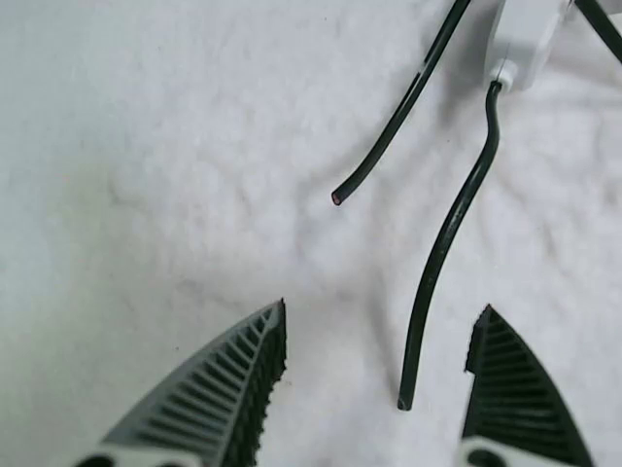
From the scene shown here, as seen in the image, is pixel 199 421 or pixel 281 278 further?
pixel 281 278

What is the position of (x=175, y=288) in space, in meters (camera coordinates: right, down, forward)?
(-0.047, 0.022, 0.164)

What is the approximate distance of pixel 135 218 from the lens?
170 millimetres

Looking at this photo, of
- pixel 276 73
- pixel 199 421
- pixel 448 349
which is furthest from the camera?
pixel 276 73

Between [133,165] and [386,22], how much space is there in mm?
109

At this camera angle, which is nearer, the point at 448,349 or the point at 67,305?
the point at 448,349

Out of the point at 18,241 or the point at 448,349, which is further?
the point at 18,241

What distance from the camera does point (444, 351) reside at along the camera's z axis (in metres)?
0.147

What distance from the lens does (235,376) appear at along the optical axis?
0.312ft

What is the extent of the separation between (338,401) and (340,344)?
0.73 inches

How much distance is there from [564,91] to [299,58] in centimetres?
9.3

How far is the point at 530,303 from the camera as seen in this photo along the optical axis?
0.145 metres

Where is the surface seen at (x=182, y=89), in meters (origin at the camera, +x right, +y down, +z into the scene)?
(-0.047, -0.054, 0.174)

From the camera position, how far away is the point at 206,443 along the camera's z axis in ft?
0.261

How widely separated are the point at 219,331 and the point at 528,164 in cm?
12.1

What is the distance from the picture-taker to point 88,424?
6.40 inches

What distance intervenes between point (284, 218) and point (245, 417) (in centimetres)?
8.4

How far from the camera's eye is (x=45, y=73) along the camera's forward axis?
185mm

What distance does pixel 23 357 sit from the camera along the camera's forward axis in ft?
0.556

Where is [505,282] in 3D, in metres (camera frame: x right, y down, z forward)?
(0.067, 0.018, 0.146)

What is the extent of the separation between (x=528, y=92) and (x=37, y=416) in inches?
8.33

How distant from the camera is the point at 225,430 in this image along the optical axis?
0.271 ft

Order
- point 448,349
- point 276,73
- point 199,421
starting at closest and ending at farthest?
point 199,421 → point 448,349 → point 276,73
